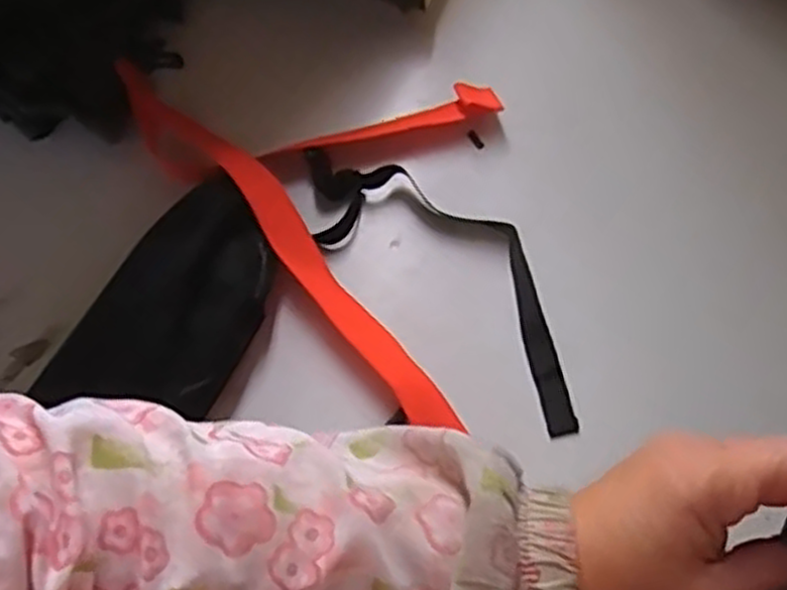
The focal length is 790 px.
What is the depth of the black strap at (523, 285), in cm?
64.9
